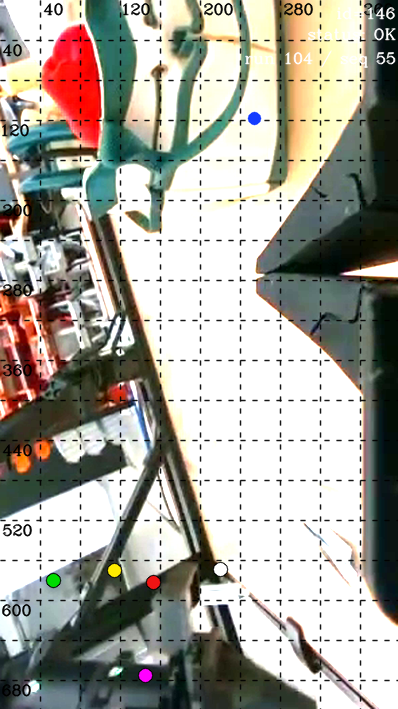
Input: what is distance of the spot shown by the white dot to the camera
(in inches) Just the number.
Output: 29.6
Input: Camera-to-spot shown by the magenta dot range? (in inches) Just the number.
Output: 12.6
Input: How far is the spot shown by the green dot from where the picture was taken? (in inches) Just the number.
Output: 186.8
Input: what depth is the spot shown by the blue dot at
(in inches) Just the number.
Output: 10.6
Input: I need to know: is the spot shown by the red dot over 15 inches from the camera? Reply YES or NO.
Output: YES.
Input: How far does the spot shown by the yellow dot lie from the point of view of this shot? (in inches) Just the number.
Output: 27.4
